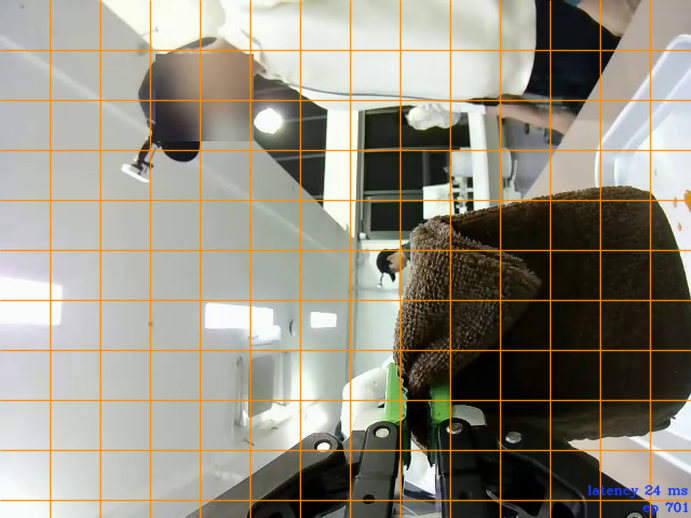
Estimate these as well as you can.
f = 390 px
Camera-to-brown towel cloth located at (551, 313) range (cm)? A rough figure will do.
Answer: 13 cm
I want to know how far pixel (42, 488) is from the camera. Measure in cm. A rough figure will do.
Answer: 116 cm
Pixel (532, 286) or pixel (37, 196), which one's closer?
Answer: Pixel (532, 286)
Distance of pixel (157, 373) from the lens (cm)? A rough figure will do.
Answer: 207 cm
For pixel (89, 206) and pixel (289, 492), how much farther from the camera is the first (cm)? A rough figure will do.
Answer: 152 cm
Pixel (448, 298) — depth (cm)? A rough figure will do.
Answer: 12 cm
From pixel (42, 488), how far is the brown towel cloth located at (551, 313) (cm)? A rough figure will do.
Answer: 195 cm
